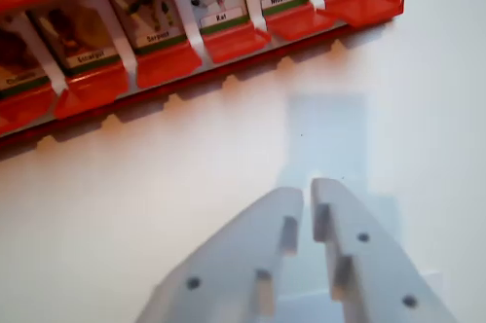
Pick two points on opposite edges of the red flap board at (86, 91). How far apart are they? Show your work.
Actual size ≈ 3.0 cm
Endpoints: (59, 100), (127, 78)
Size in the image = √((127 − 59)² + (100 − 78)²) = 71 px
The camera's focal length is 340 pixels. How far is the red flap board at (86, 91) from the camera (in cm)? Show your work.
Depth = focal length × actual size / size in the image = 340 × 3.0 / 71 = 14.4 cm
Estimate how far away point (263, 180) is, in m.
0.179
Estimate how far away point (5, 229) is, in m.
0.164
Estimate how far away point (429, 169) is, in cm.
18.8
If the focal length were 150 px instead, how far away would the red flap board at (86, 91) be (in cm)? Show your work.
Depth = focal length × actual size / size in the image = 150 × 3.0 / 71 = 6.3 cm
